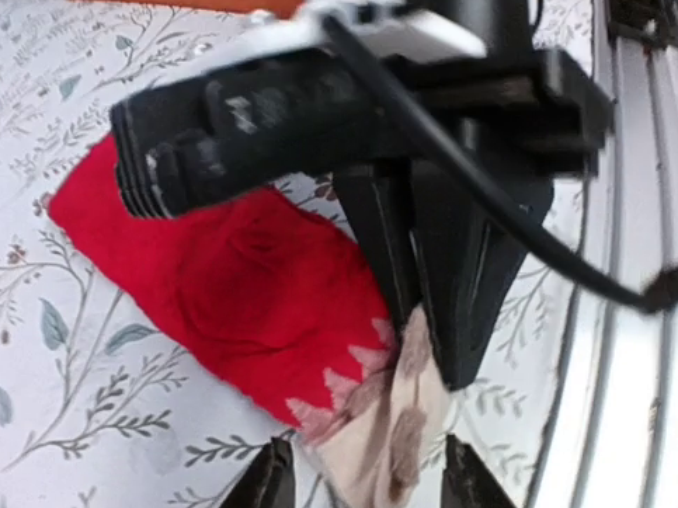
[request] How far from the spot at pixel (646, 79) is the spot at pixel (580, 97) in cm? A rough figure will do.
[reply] 23
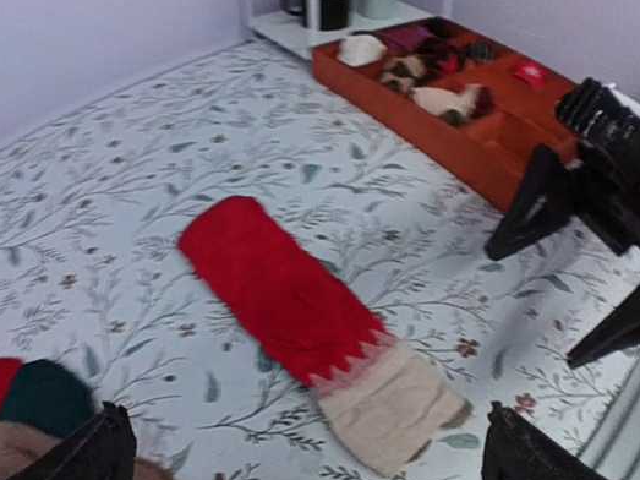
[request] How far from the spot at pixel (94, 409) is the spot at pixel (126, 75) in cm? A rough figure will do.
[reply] 53
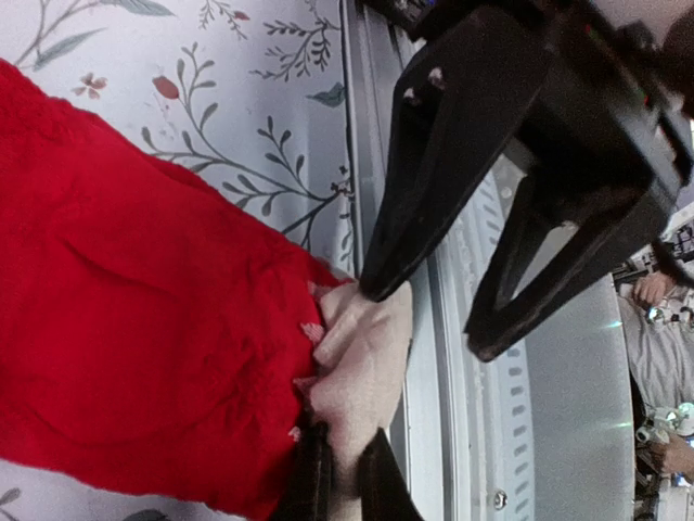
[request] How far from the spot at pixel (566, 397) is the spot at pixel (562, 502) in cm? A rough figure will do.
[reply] 8
